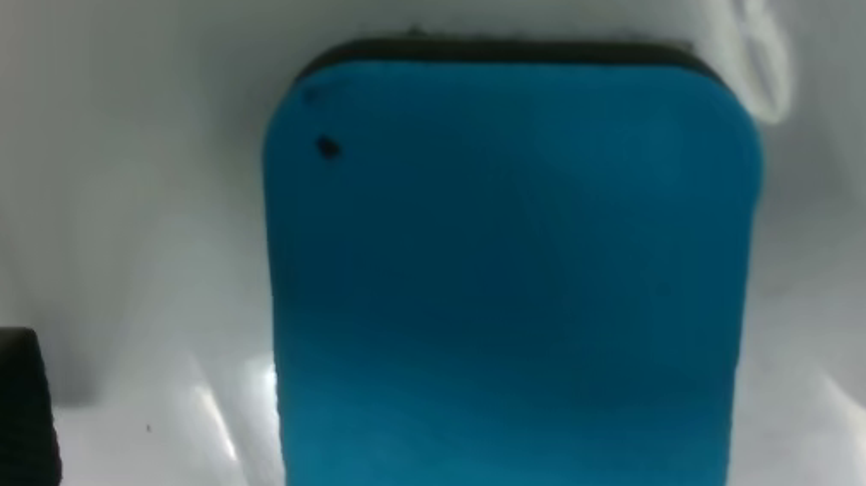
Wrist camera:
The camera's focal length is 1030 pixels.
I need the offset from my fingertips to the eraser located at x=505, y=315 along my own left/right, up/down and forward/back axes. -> Right 0.0 cm, then up 1.9 cm, then back 0.6 cm
